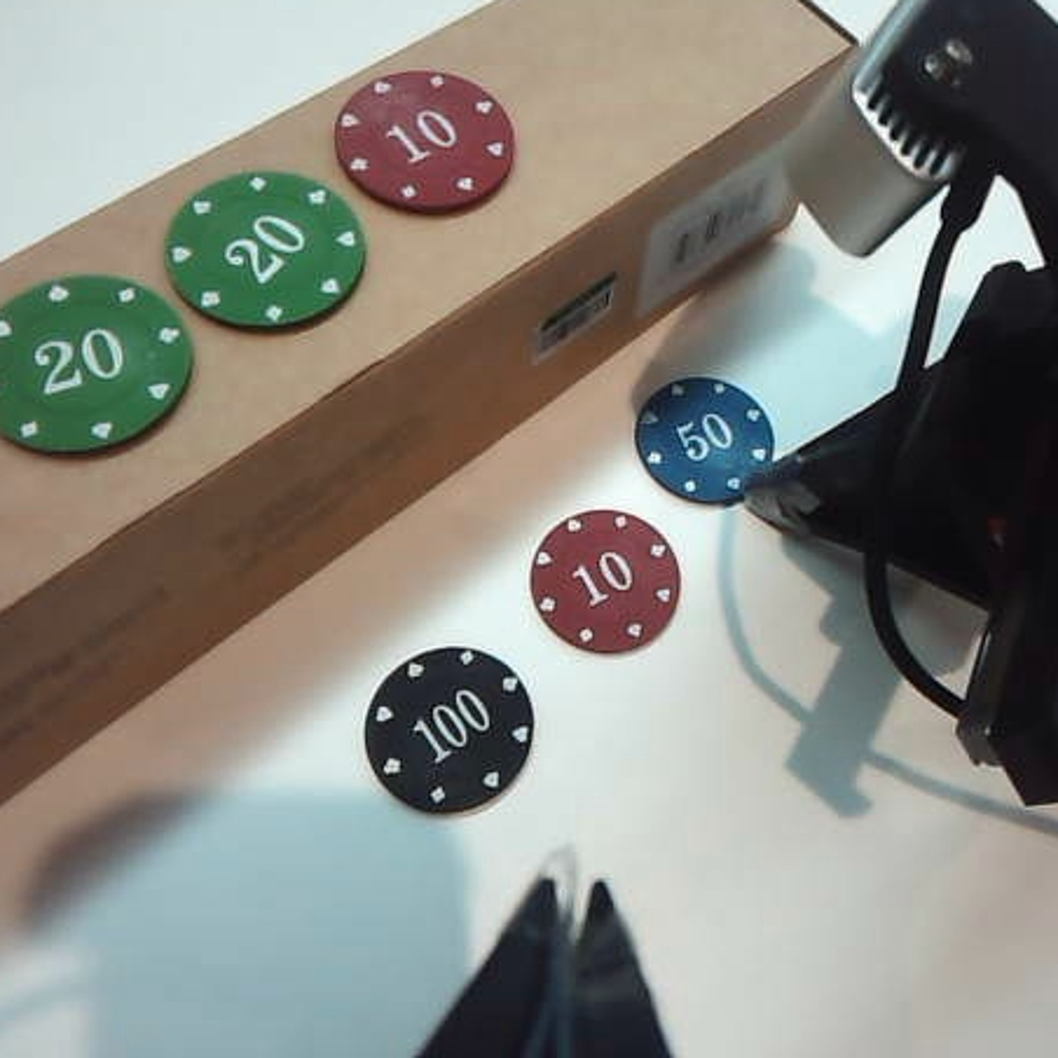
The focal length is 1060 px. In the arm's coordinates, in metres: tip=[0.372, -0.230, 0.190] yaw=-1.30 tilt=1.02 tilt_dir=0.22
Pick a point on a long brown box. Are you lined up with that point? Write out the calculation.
Long brown box: pixel (256, 401)
Where the gripper would land if it went straight down: (551, 1022)
Error right in the picture ≈ -0.065 m
Error up in the picture ≈ 0.101 m
Picture right, in the arm's axes = (cos(yaw), sin(yaw)) = (cos(-1.30), sin(-1.30)) = (0.267, -0.964)
Picture up, in the arm's axes = (-sin(yaw), cos(yaw)) = (0.964, 0.267)
Move = error right * picture right + error up * picture up = -0.065 * (0.267, -0.964) + 0.101 * (0.964, 0.267) = (0.080, 0.090) m
New position = tip + move = (0.372, -0.230) + (0.080, 0.090) = (0.452, -0.140) m
Length of the move = sqrt(0.080^2 + 0.090^2) = 0.120 m
Lined up (within 0.02 m)? 0.120 >= 0.02, so no
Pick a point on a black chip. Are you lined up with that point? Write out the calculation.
Black chip: pixel (452, 729)
Where the gripper would land if it went straight down: (551, 1022)
Error right in the picture ≈ -0.028 m
Error up in the picture ≈ 0.060 m
Picture right, in the arm's axes = (cos(yaw), sin(yaw)) = (cos(-1.30), sin(-1.30)) = (0.267, -0.964)
Picture up, in the arm's axes = (-sin(yaw), cos(yaw)) = (0.964, 0.267)
Move = error right * picture right + error up * picture up = -0.028 * (0.267, -0.964) + 0.060 * (0.964, 0.267) = (0.050, 0.043) m
New position = tip + move = (0.372, -0.230) + (0.050, 0.043) = (0.422, -0.187) m
Length of the move = sqrt(0.050^2 + 0.043^2) = 0.066 m
Lined up (within 0.02 m)? 0.066 >= 0.02, so no
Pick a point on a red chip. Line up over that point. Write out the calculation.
Red chip: pixel (605, 579)
Where the gripper would land if it went straight down: (551, 1022)
Error right in the picture ≈ 0.005 m
Error up in the picture ≈ 0.100 m
Picture right, in the arm's axes = (cos(yaw), sin(yaw)) = (cos(-1.30), sin(-1.30)) = (0.267, -0.964)
Picture up, in the arm's axes = (-sin(yaw), cos(yaw)) = (0.964, 0.267)
Move = error right * picture right + error up * picture up = 0.005 * (0.267, -0.964) + 0.100 * (0.964, 0.267) = (0.098, 0.022) m
New position = tip + move = (0.372, -0.230) + (0.098, 0.022) = (0.470, -0.208) m
Length of the move = sqrt(0.098^2 + 0.022^2) = 0.100 m
Lined up to begin with (within 0.02 m)? 0.100 >= 0.02, so no
